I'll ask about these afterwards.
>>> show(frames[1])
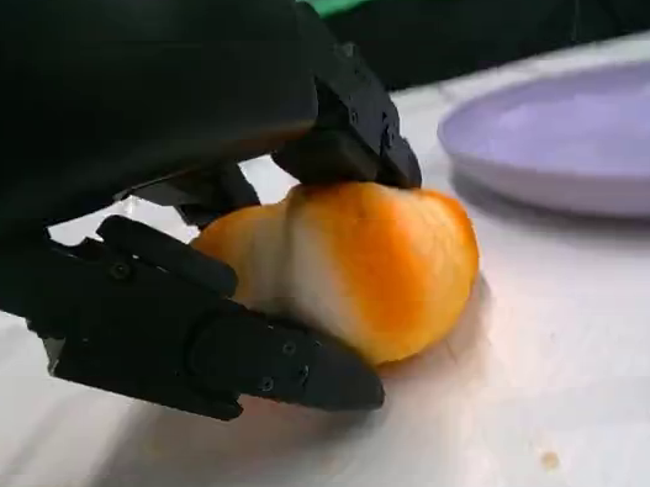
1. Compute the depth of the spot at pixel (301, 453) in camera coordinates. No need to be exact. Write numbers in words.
Thirteen centimetres
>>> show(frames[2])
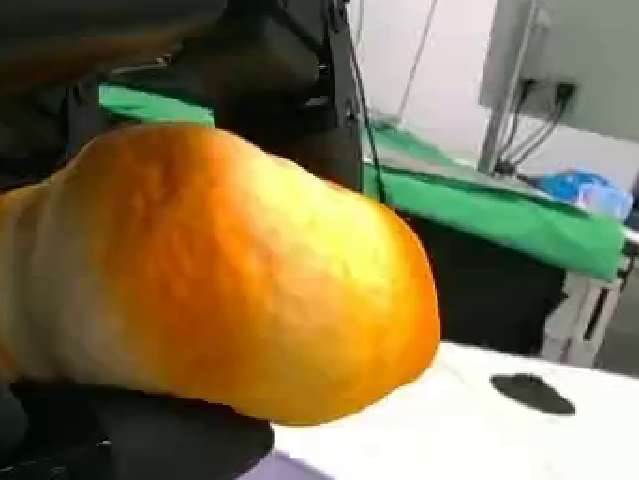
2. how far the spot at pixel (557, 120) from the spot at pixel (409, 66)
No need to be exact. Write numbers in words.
Seventy centimetres
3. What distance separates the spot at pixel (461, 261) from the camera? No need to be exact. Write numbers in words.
Eighty-five centimetres
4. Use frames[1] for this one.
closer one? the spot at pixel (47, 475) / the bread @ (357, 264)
The bread @ (357, 264)
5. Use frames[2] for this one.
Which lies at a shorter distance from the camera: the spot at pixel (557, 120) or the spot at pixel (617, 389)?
The spot at pixel (617, 389)
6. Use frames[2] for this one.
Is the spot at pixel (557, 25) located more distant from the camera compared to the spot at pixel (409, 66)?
No
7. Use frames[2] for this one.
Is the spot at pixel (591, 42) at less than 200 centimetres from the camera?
Yes
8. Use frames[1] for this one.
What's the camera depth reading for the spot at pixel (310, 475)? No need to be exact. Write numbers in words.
Twelve centimetres
